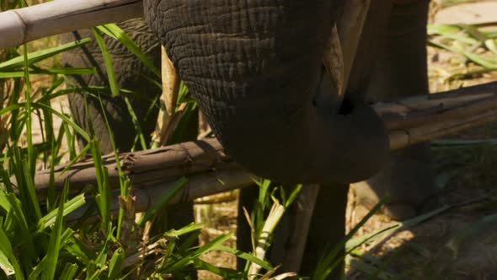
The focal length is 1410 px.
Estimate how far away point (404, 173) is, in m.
4.343
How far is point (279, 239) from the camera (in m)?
3.274
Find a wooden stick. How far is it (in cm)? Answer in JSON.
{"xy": [184, 195], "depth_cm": 316.2}
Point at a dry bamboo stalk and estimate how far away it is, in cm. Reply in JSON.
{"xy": [144, 166], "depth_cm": 308.7}
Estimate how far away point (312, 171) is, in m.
2.864
